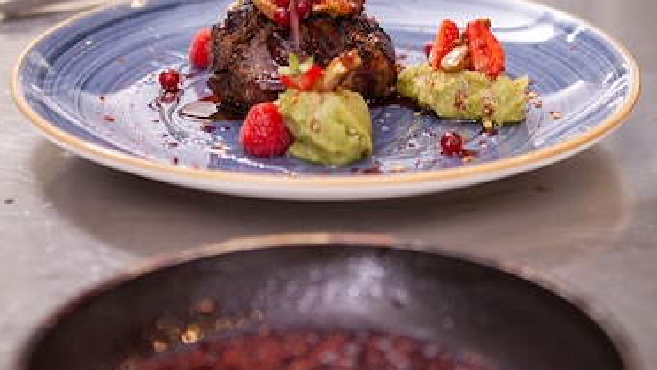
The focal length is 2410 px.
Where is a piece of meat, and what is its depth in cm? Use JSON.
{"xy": [273, 48], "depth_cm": 107.0}
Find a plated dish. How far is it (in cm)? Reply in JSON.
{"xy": [409, 160], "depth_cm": 100.9}
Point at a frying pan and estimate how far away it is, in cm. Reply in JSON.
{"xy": [335, 303], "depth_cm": 85.5}
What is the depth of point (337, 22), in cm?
108.0
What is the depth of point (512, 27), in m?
1.128
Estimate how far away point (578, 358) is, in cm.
81.1
